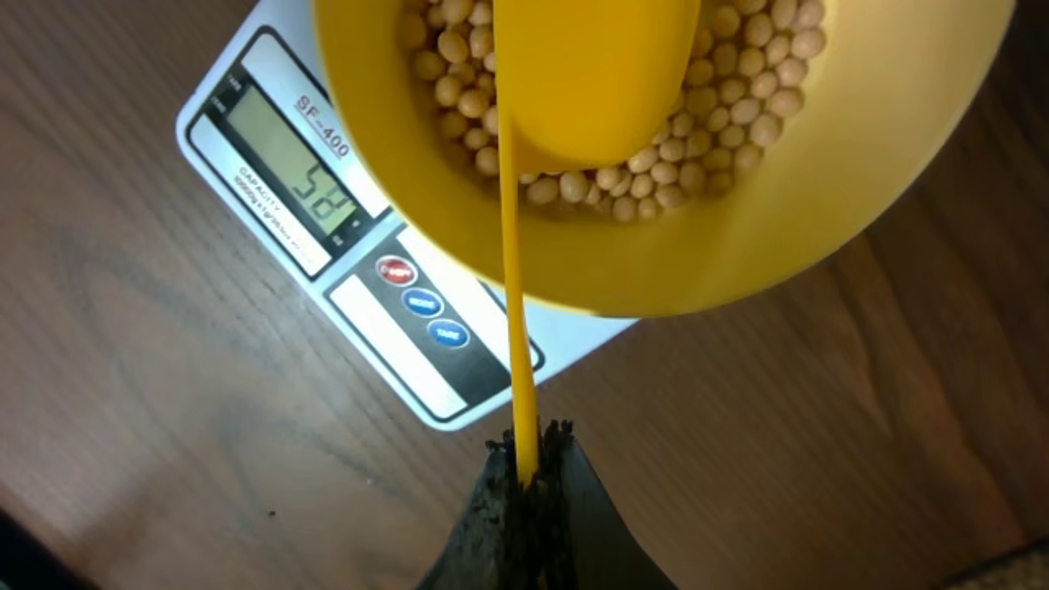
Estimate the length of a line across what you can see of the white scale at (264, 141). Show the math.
Real span ≈ 15.2 cm
Edge pixels: (226, 47), (473, 420)
Span in the image = sqrt((473 - 226)^2 + (420 - 47)^2) = 447 px
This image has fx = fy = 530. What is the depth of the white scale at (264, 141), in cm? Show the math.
Distance = focal length * real span / span in the image = 530 * 15.2 / 447 = 18.0 cm
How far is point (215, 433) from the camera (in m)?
0.245
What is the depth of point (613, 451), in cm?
21.7
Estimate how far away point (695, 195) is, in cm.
13.8
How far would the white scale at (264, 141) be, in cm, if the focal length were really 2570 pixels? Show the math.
Distance = focal length * real span / span in the image = 2570 * 15.2 / 447 = 87.4 cm
